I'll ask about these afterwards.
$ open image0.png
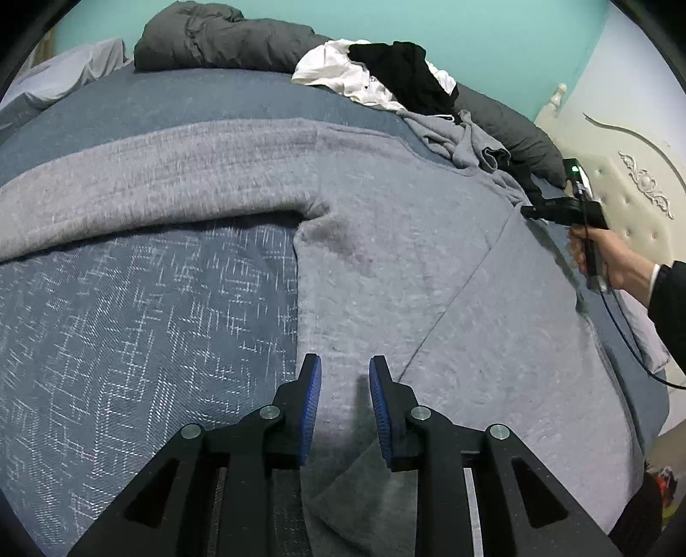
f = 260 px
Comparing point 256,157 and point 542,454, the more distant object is point 256,157.
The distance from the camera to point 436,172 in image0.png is 339 mm.
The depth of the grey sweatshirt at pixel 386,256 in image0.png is 194 mm.
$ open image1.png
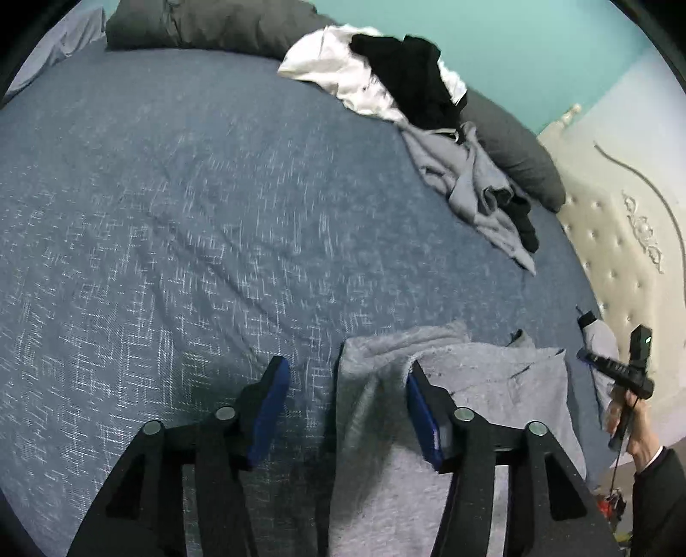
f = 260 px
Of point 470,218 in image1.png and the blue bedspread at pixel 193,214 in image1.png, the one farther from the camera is point 470,218 in image1.png.
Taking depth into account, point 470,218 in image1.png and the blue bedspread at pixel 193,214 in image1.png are 413 mm apart.
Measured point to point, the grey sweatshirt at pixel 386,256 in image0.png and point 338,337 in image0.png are 81 mm apart.
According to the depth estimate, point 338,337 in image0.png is 142 mm from the camera.
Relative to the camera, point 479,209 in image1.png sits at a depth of 446 mm.
